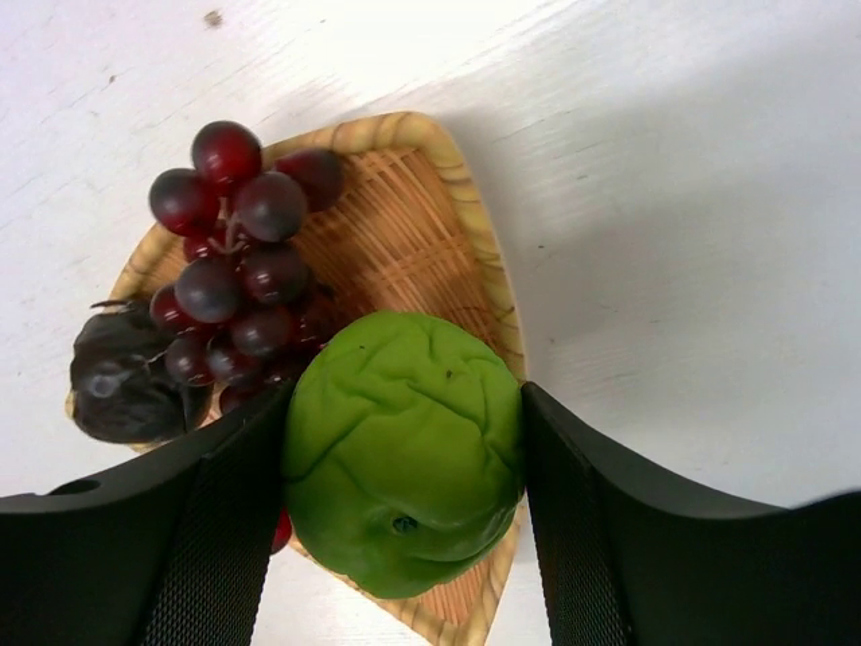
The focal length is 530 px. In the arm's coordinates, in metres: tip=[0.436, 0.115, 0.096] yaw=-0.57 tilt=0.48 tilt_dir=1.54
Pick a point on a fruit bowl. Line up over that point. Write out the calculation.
Fruit bowl: at (405, 242)
Going straight down, the gripper lands at: (408, 389)
Error right in the picture ~ -0.020 m
Error up in the picture ~ 0.023 m
Picture right, in the arm's axes = (cos(yaw), sin(yaw)) = (cos(-0.57), sin(-0.57)) = (0.842, -0.540)
Picture up, in the arm's axes = (-sin(yaw), cos(yaw)) = (0.540, 0.842)
Move = error right * picture right + error up * picture up = -0.020 * (0.842, -0.540) + 0.023 * (0.540, 0.842) = (-0.004, 0.030) m
New position = tip + move = (0.436, 0.115) + (-0.004, 0.030) = (0.432, 0.145) m
Length of the move = sqrt((-0.004)**2 + 0.030**2) = 0.030 m
Already lined up (within 0.02 m)? 0.030 >= 0.02, so no
